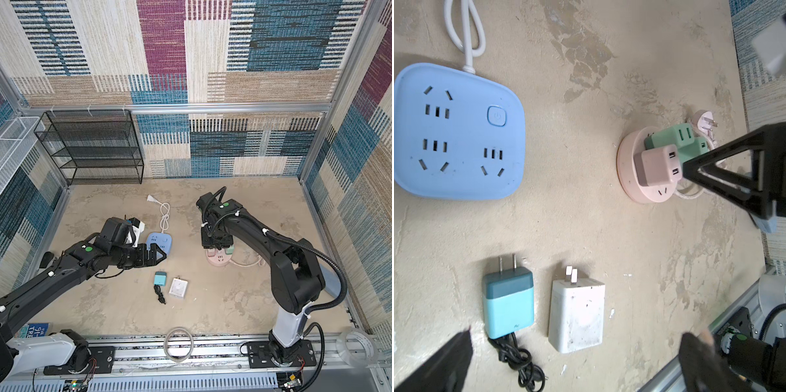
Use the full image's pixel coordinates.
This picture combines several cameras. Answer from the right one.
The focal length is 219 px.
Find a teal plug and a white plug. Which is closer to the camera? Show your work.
Teal plug: pixel (508, 303), depth ≈ 18.7 cm
White plug: pixel (576, 313), depth ≈ 21.8 cm
Comparison: 18.7 < 21.8
Answer: teal plug
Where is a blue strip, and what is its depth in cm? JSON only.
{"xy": [455, 132], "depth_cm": 16.2}
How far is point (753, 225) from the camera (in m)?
0.54
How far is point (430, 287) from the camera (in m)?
0.18
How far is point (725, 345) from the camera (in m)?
0.39
